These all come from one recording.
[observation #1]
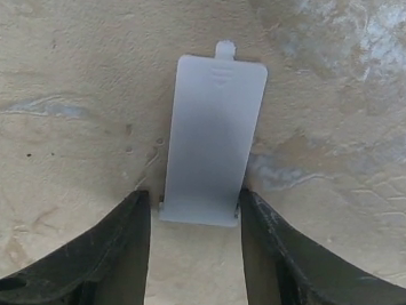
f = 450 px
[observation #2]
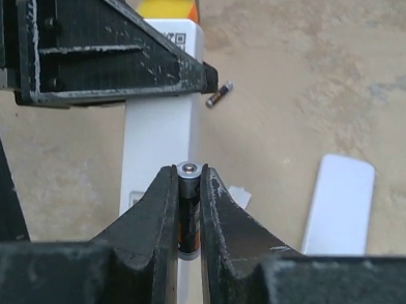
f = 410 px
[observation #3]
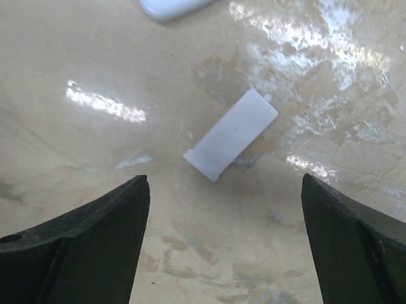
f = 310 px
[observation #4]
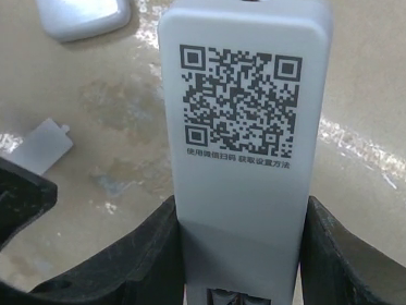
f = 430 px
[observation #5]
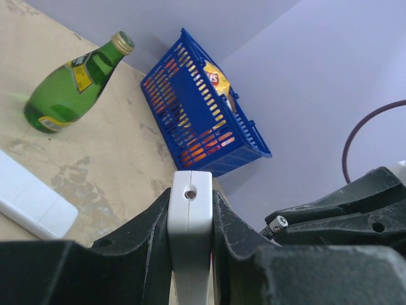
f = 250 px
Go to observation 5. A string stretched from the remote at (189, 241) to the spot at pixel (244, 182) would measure 79cm.
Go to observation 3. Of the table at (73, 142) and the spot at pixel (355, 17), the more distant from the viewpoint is the table at (73, 142).
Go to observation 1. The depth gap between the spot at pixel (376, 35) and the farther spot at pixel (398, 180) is 3cm.
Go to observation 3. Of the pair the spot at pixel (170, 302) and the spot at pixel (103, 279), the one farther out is the spot at pixel (170, 302).
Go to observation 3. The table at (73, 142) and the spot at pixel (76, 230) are 13cm apart.
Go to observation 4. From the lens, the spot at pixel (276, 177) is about 10cm away.
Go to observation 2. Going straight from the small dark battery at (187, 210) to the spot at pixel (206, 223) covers 4cm.
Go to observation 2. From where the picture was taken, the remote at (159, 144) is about 20cm away.
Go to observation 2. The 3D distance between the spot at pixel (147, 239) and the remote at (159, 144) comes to 12cm.
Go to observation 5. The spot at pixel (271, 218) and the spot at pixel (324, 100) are 72cm apart.
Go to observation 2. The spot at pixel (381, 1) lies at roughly 58cm from the camera.
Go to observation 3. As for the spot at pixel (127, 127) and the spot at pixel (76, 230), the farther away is the spot at pixel (127, 127).
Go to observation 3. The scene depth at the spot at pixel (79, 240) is 8cm.
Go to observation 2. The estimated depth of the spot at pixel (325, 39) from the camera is 54cm.
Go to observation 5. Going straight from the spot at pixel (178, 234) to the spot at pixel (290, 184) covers 76cm.
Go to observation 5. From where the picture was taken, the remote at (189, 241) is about 11cm away.
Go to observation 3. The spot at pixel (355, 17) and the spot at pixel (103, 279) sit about 18cm from each other.
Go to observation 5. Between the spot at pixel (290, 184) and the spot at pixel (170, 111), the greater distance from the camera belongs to the spot at pixel (290, 184).
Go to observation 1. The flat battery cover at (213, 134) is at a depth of 13cm.
